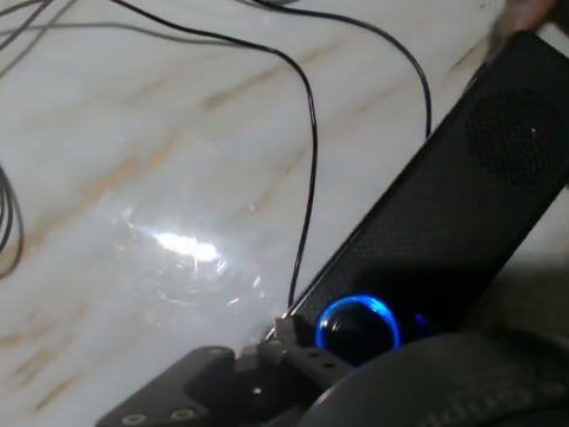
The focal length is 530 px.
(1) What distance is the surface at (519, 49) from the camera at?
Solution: 24.5 cm or so.
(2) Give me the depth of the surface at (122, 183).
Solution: Maybe 29.4 cm.
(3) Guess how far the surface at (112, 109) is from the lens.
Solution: Looks like 29.9 cm.
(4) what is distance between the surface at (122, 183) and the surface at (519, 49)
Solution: Roughly 20.9 cm in a straight line.
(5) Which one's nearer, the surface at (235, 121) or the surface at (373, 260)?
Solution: The surface at (373, 260) is the nearer one.
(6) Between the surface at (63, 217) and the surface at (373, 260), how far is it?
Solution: My estimate is 17.3 cm.
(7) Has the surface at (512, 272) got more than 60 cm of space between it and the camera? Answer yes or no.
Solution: no
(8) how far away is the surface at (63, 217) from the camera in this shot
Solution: It's roughly 29.1 cm from the lens.
